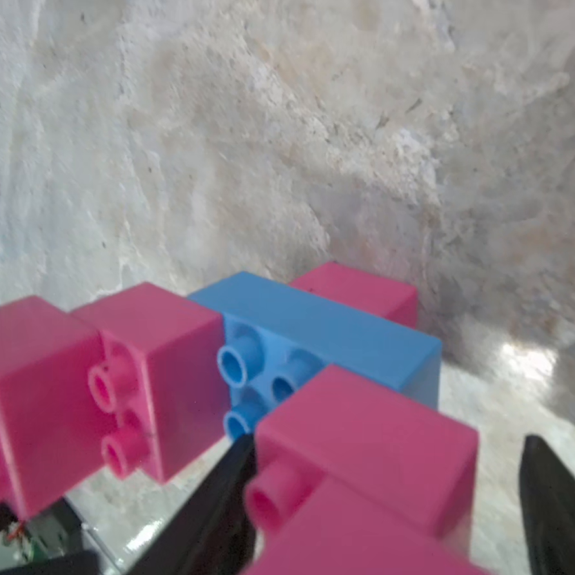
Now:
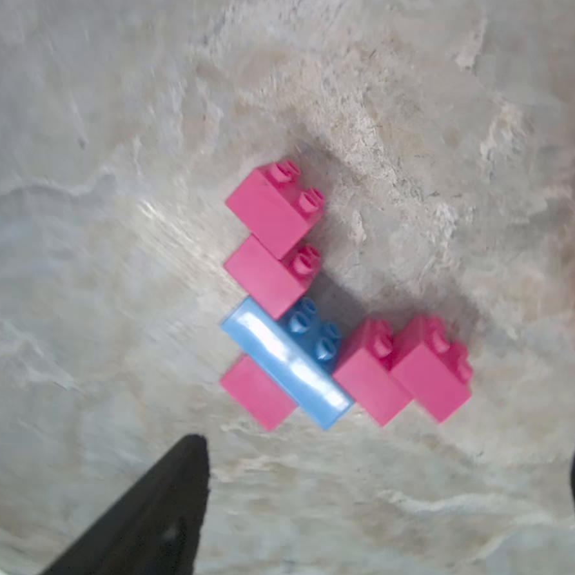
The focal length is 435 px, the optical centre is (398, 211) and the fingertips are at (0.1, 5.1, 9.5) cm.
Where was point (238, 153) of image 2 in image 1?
[184, 193]
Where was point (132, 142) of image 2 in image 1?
[124, 225]
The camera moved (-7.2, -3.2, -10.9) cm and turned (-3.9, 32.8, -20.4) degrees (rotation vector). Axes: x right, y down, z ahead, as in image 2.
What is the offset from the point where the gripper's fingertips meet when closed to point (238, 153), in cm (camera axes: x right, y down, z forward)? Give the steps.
Same point in image 1: (184, 193)
Lens distortion: small
Corrected for the turn = (184, 193) rotated by (3.9, -32.8, 20.4) degrees = (-273, -56)
Disparity in x = -273 − 238 = -511 px
Pixels from centre = -273 − 398 = -671 px
Depth = (focal length × move right − pixels from centre × move ahead) / disparity = (435 × (-7.2) − (-671) × (-10.9)) / (-511) = (-3132 − 7313.9) / (-511) = -10445.9 / (-511) = 20.4 cm
Right of the camera ≈ -7.5 cm
Down from the camera ≈ -2.5 cm
From the fingertips = (right, down, depth) − fingertips = (-7.5, -2.5, 20.4) − (0.1, 5.1, 9.5) = (-7.6, -7.6, 10.9) cm
Between the fingers? no
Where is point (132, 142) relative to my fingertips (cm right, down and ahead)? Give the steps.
Same point in image 1: (124, 225)
Lens distortion: small
Corrected for the turn = (124, 225) rotated by (3.9, -32.8, 20.4) degrees = (-494, -74)
Disparity in x = -494 − 132 = -626 px
Pixels from centre = -494 − 398 = -892 px
Depth = (focal length × move right − pixels from centre × move ahead) / disparity = (435 × (-7.2) − (-892) × (-10.9)) / (-626) = (-3132 − 9722.8) / (-626) = -12854.8 / (-626) = 20.5 cm
Right of the camera ≈ -12.5 cm
Down from the camera ≈ -3.0 cm
From the fingertips = (right, down, depth) − fingertips = (-12.5, -3.0, 20.5) − (0.1, 5.1, 9.5) = (-12.6, -8.1, 11.0) cm
Between the fingers? no
